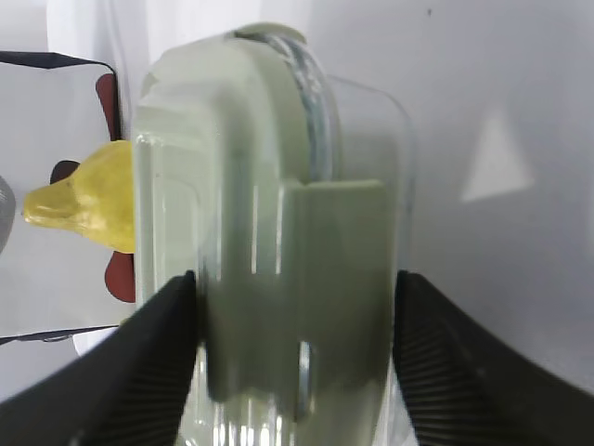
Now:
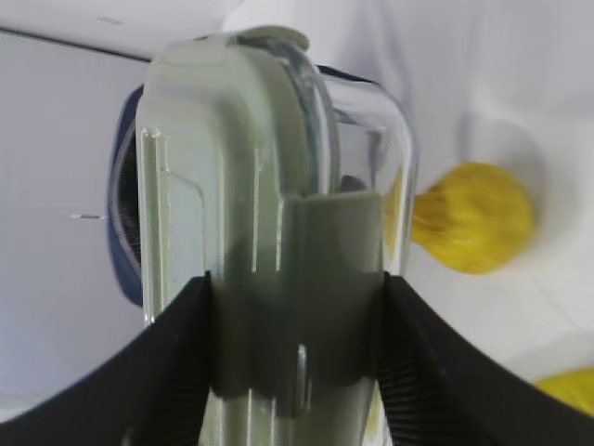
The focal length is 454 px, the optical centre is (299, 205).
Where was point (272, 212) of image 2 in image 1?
moved
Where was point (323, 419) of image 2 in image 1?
moved
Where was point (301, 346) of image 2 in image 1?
moved
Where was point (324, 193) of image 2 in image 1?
moved
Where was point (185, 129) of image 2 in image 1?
moved
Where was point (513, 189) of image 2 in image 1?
hidden
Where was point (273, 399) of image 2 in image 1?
moved
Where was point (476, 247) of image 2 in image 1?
[106, 229]
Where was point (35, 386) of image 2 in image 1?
out of view
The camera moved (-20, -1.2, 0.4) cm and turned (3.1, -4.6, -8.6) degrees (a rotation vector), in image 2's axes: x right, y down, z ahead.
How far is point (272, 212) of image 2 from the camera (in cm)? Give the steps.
Match in image 1: it moved, so can't triangulate
Depth by eye ≈ 9.1 cm
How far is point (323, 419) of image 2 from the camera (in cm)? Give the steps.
Match in image 1: it moved, so can't triangulate
Depth by eye ≈ 9.9 cm
